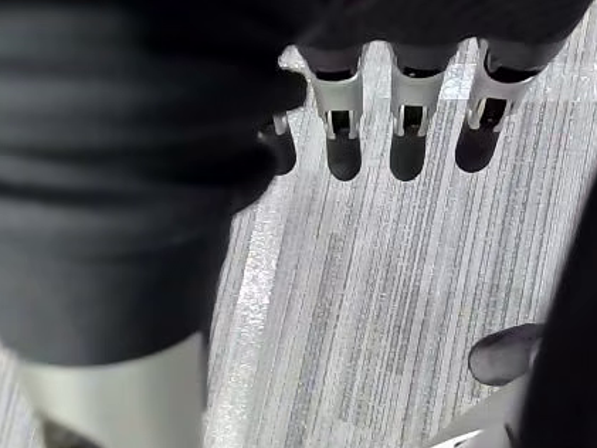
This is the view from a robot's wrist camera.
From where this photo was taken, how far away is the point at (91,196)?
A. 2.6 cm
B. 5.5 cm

B

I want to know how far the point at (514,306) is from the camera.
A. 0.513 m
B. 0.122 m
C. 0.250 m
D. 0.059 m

A

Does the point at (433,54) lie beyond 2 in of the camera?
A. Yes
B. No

A

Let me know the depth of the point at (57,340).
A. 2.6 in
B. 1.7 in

A

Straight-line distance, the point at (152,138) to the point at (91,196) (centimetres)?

1.1 cm

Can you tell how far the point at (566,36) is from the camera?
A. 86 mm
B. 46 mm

A

